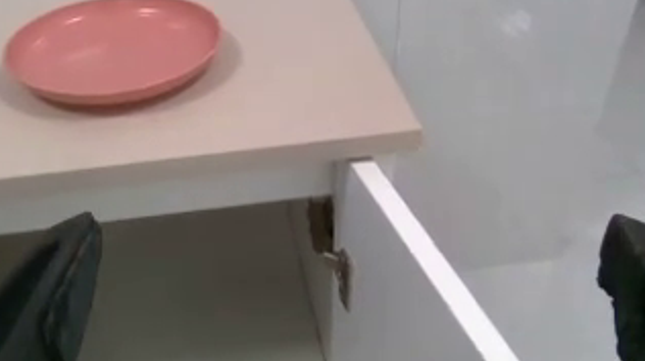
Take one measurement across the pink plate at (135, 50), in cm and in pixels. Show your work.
True span ~ 16.3 cm
Edges: (5, 50), (215, 50)
Apparent span = 215 - 5 = 210 px
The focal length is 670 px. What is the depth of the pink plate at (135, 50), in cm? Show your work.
Depth = focal length * true span / apparent span = 670 * 16.3 / 210 = 52.0 cm
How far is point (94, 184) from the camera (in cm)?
43.6
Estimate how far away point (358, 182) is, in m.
0.460
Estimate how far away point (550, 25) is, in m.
1.113
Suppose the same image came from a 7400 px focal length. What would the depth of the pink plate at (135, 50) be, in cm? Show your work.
Depth = focal length * true span / apparent span = 7400 * 16.3 / 210 = 574.4 cm
